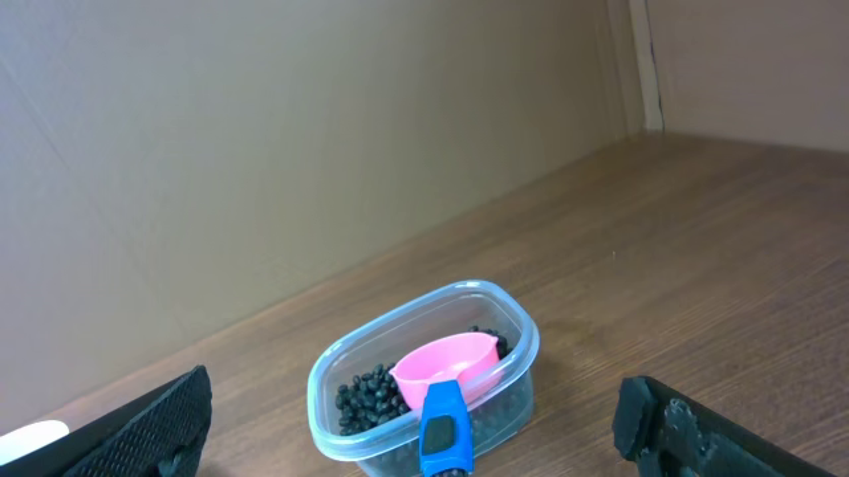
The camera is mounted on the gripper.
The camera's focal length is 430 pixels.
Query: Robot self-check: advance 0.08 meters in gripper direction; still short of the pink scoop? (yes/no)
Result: Yes
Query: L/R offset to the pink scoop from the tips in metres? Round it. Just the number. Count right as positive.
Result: +0.03
